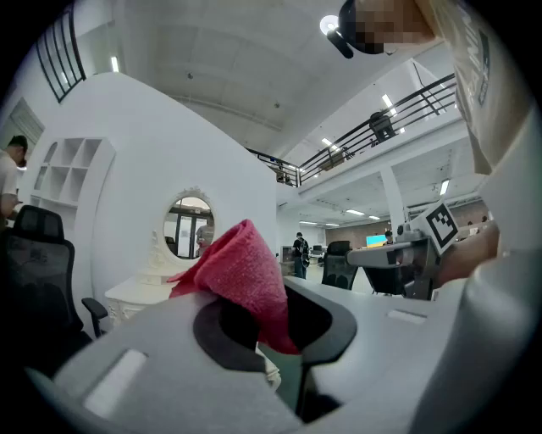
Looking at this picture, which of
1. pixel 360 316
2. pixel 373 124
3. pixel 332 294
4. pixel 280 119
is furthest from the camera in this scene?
pixel 280 119

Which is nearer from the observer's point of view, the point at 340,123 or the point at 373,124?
the point at 373,124

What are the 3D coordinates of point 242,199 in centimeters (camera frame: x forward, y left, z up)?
(143.8, 32.3, 15.5)

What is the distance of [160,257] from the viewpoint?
2.891 ft

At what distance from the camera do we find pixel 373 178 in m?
2.41

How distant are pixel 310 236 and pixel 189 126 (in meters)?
5.90

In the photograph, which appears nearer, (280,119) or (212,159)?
(212,159)

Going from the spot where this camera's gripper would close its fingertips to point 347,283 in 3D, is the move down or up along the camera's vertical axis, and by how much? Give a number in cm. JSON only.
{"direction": "down", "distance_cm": 76.5}

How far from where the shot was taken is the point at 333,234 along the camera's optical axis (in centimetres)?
602.6

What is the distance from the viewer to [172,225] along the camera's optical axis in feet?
3.39

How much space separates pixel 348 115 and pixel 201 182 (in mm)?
5062

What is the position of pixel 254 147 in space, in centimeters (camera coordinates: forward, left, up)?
(589.6, 80.8, 328.4)

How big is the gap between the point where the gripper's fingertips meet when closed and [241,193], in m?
1.41

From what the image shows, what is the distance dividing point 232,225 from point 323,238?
5.76 m

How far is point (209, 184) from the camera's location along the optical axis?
50.02 inches

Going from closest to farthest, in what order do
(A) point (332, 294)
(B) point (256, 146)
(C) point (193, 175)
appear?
(A) point (332, 294)
(C) point (193, 175)
(B) point (256, 146)

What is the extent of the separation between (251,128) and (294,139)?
1.97 meters

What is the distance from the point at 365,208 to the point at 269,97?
5919 millimetres

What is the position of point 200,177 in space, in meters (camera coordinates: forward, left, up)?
(1.233, 0.750, 0.379)

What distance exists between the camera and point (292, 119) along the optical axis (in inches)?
173.15

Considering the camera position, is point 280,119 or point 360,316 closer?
point 360,316

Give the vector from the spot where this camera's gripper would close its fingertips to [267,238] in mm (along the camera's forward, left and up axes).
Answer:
(1399, 51, -253)

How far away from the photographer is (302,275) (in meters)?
4.01

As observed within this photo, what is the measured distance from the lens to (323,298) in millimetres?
61

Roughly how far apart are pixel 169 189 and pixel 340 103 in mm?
4959

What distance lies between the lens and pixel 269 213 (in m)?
1.60

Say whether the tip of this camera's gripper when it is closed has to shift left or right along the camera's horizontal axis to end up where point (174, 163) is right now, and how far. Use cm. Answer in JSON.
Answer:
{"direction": "left", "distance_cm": 103.4}
